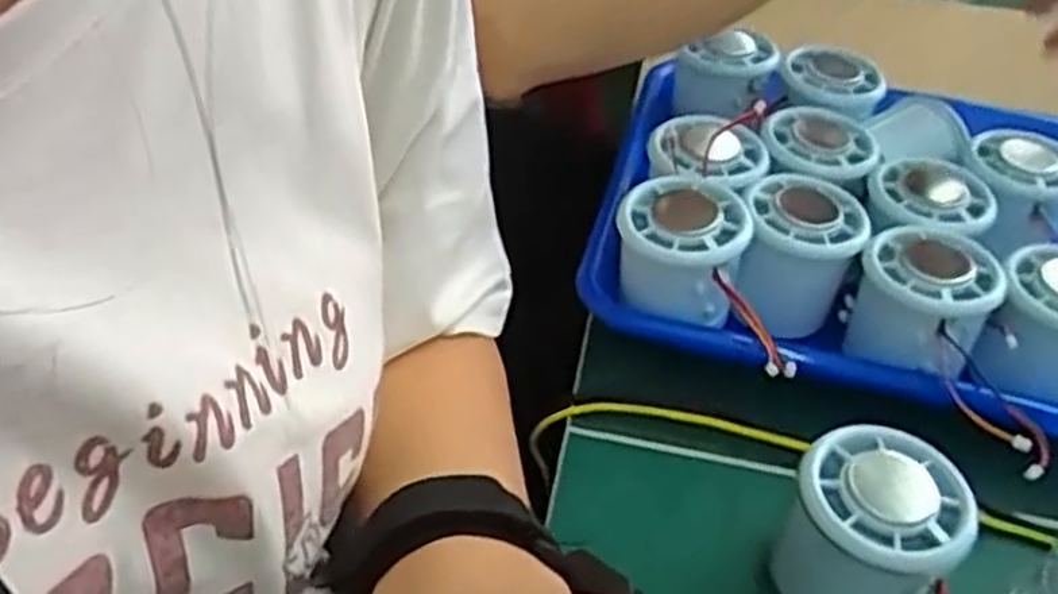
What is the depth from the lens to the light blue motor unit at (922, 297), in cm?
42.7
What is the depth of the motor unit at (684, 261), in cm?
43.6
